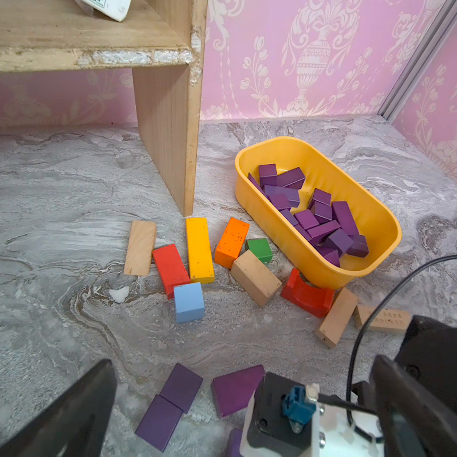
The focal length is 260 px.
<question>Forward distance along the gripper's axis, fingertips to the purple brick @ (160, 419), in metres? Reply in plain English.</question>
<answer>Roughly 0.068 metres.</answer>
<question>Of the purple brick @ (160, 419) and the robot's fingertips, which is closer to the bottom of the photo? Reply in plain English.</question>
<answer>The purple brick @ (160, 419) is closer to the bottom edge than the robot's fingertips.</answer>
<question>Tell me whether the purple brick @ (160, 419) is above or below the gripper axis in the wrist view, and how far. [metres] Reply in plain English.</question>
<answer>It's 0.160 metres down.</answer>
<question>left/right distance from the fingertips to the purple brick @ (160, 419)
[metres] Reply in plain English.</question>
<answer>Something like 0.073 metres left.</answer>
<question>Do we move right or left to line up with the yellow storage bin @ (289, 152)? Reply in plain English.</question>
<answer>Should be right.</answer>
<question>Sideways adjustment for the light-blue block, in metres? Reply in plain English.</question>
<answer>My estimate is 0.061 metres left.</answer>
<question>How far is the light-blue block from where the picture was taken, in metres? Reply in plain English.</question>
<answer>About 0.287 metres.</answer>
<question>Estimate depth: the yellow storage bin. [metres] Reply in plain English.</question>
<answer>Approximately 0.468 metres.</answer>
